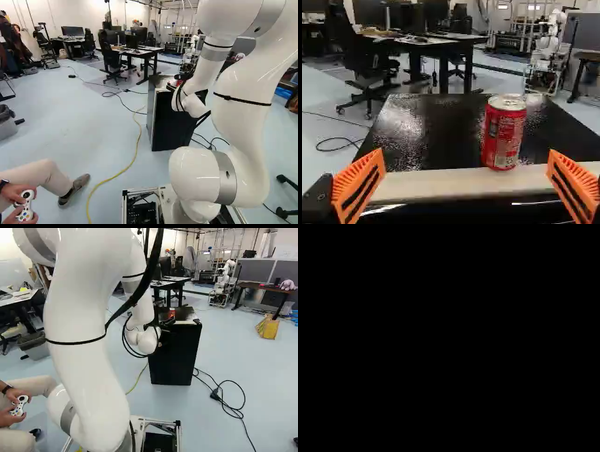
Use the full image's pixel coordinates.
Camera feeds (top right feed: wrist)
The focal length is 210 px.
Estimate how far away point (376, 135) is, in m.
0.414
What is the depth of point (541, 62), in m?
2.877
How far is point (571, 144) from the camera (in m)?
0.404
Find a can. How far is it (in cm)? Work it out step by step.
Pixel: (503, 135)
Edges: (483, 129), (522, 134)
Size in pixels = √((522 - 483)² + (134 - 129)²) = 39 px
Physical size ≈ 5.5 cm
Depth = focal length · physical size / size in pixels = 210 · 5.5 / 39 = 29.6 cm
